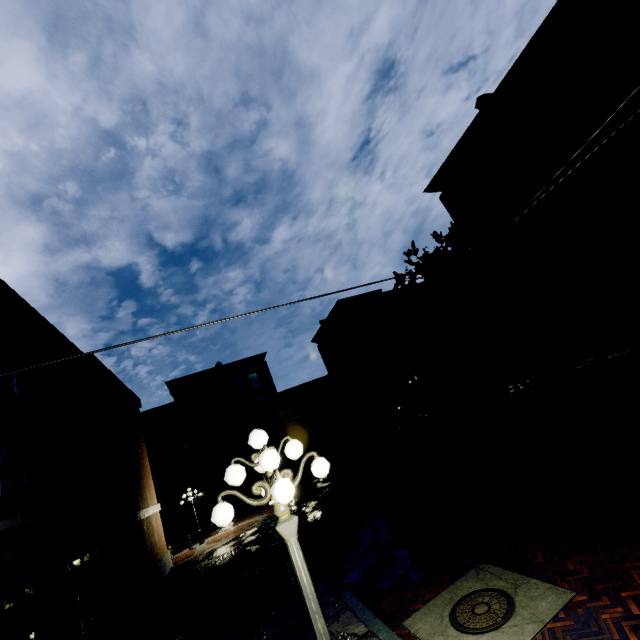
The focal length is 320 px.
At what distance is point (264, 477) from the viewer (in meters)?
4.48

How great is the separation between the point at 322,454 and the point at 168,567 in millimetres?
20451

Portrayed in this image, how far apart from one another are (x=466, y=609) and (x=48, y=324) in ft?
42.0

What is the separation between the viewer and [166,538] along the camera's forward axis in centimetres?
2847

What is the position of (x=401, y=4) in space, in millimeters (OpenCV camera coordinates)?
(19308, -74746, 75812)

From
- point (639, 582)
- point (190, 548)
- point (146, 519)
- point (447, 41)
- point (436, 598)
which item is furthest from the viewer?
point (447, 41)

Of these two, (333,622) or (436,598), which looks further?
(333,622)

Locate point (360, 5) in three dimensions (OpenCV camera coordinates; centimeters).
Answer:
(1009, -7832, 7969)

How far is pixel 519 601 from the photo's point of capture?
5020mm

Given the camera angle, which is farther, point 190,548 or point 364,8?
point 364,8

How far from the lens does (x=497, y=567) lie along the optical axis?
6.07 meters

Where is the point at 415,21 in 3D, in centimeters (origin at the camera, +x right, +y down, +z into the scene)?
(2281, -7130, 7644)

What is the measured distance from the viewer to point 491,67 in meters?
73.2

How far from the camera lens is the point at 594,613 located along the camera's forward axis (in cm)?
429

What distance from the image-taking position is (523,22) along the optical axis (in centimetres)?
6594

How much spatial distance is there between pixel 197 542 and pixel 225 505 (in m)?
26.7

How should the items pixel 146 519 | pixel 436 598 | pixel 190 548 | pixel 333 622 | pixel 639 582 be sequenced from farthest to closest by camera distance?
1. pixel 190 548
2. pixel 146 519
3. pixel 333 622
4. pixel 436 598
5. pixel 639 582

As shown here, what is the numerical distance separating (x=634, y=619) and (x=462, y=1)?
102 m

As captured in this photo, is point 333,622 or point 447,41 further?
point 447,41

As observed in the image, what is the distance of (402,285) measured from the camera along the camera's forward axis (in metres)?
17.1

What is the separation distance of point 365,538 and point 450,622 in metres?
5.72

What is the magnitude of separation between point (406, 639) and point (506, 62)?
326 feet

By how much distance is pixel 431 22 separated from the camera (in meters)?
74.9
